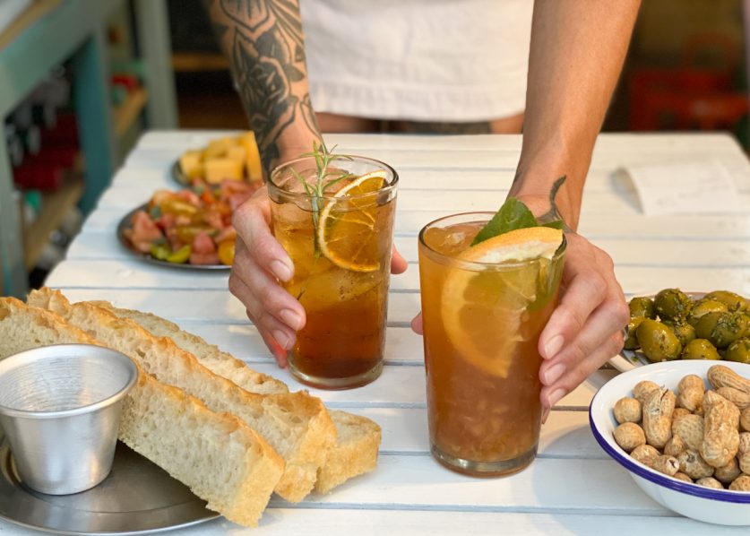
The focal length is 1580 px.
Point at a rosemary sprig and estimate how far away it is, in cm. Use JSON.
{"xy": [321, 181], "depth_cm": 98.9}
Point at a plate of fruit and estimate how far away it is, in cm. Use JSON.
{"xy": [185, 226], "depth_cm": 129.3}
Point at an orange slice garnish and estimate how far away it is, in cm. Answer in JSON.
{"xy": [498, 295], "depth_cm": 87.7}
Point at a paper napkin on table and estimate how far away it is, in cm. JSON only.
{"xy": [684, 187], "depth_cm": 140.9}
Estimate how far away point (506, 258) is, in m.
0.875
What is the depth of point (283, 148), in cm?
124.4
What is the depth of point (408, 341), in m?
1.114
